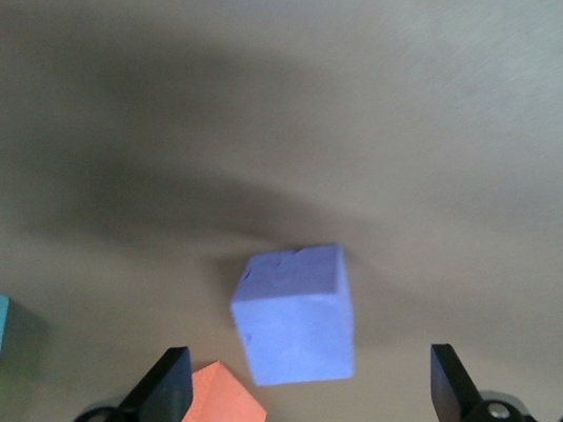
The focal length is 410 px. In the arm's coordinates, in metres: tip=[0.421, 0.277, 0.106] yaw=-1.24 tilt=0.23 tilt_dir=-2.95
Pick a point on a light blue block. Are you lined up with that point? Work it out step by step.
Light blue block: pixel (290, 303)
Where the gripper would land: (326, 236)
Offset right in the picture ≈ -0.016 m
Offset up in the picture ≈ -0.013 m
Picture right, in the arm's axes = (cos(yaw), sin(yaw)) = (cos(-1.24), sin(-1.24)) = (0.325, -0.946)
Picture up, in the arm's axes = (-sin(yaw), cos(yaw)) = (0.946, 0.325)
Move = offset right × picture right + offset up × picture up = -0.016 × (0.325, -0.946) + (-0.013) × (0.946, 0.325) = (-0.017, 0.011) m
Goal = tip + move = (0.421, 0.277) + (-0.017, 0.011) = (0.404, 0.288) m
Distance to move = √((-0.017)² + 0.011²) = 0.02025 m
Lined up (within 0.02 m)? 0.02025 ≥ 0.02, so no
